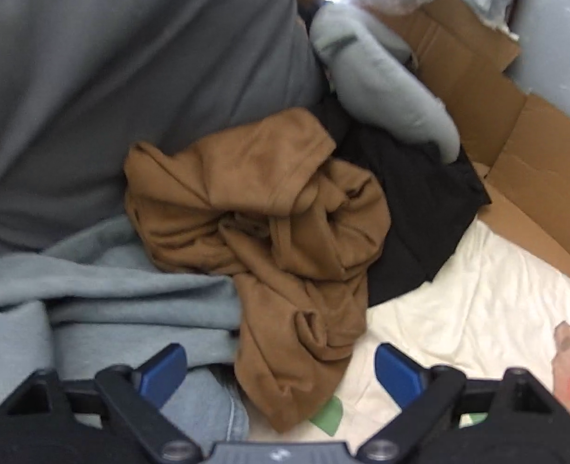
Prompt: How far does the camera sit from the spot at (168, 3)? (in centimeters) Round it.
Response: 25cm

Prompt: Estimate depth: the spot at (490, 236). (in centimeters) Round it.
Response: 47cm

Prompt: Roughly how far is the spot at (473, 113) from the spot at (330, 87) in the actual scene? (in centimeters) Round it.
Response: 31cm

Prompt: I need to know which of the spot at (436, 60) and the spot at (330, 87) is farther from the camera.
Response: the spot at (436, 60)

